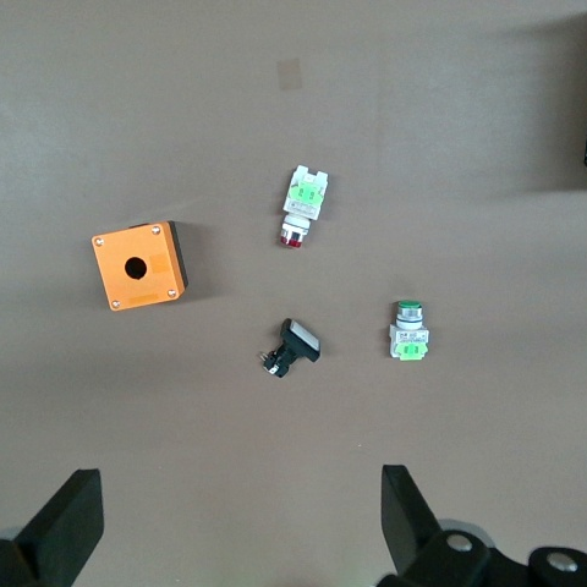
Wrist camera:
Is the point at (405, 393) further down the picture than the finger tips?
No.
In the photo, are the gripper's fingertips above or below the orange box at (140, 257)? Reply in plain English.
The gripper's fingertips appear below the orange box at (140, 257) in the photo.
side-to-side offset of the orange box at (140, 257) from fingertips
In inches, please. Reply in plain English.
Lining my fingers up with the orange box at (140, 257) takes a sideways move of 4.8 in left.
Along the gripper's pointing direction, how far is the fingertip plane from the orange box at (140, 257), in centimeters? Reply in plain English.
In the gripper's forward direction, the gap from the tips to the orange box at (140, 257) measures 30.9 cm.
